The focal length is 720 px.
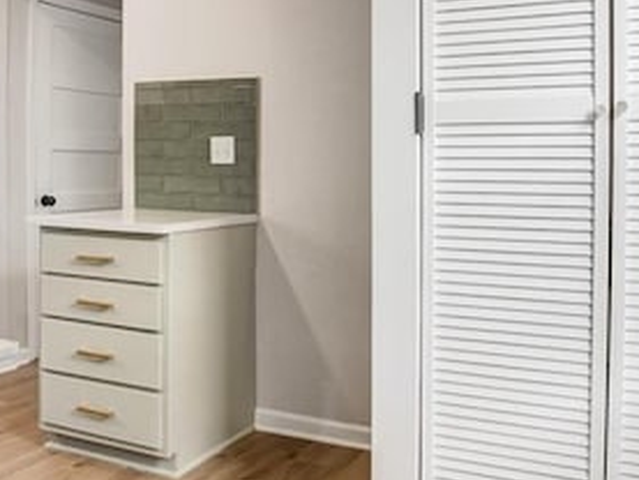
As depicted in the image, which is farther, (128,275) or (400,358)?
(128,275)

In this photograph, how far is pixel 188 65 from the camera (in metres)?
3.15

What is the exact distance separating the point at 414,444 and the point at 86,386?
1.38 meters

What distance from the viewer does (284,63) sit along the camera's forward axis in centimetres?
294

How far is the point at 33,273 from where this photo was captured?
383 centimetres

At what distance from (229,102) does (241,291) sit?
80 centimetres

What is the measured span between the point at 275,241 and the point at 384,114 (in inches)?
50.1

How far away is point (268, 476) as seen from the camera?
2.63 meters

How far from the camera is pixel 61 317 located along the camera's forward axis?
276 centimetres

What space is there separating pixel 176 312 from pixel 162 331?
83 millimetres

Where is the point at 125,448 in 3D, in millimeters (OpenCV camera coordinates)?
(-700, 751, 2724)

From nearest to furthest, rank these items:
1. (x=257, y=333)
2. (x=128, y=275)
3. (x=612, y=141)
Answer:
(x=612, y=141) → (x=128, y=275) → (x=257, y=333)

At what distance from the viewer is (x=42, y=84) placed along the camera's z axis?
3.95 meters

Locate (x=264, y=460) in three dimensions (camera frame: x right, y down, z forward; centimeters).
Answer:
(-20, 82, 279)

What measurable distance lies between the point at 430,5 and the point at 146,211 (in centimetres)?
185

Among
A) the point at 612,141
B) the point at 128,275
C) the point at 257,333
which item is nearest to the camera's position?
the point at 612,141

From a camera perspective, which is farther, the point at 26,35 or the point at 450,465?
the point at 26,35

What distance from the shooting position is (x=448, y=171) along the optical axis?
5.93 feet

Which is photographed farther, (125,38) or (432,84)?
(125,38)

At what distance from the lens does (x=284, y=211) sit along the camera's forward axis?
9.82 feet

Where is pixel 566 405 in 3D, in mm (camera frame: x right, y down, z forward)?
(593, 391, 1741)

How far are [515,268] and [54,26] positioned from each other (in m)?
3.25

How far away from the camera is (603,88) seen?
163 centimetres
